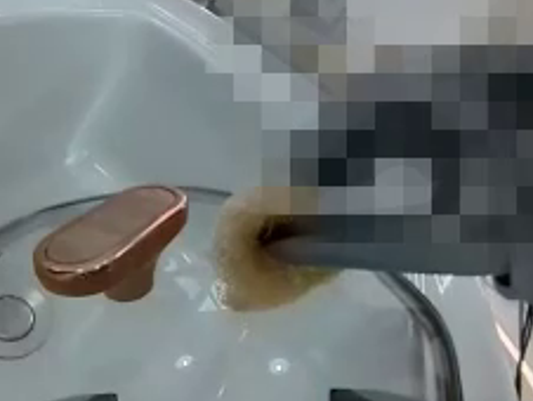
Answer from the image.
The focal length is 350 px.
How wide is the knob seen at (112, 239) where the fingers would close on it? (in cm)
4.5 centimeters.
